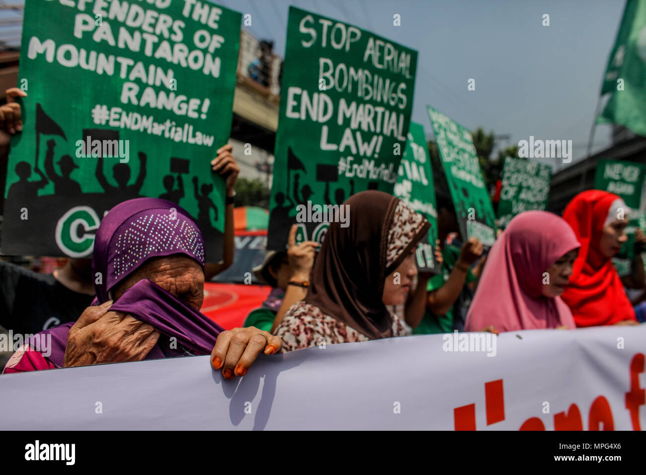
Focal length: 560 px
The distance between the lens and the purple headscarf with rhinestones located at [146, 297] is 0.84 meters.
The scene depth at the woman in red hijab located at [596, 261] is 1.82 meters.
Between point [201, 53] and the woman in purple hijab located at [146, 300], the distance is 0.69 meters.
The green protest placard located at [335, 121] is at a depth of 1.47 meters.
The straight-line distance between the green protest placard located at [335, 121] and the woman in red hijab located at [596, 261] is 1.00 meters.
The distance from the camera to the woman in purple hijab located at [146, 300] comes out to 0.83 meters.
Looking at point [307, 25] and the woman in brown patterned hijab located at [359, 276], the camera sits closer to the woman in brown patterned hijab located at [359, 276].
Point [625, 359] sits 1.21 meters from the camera.
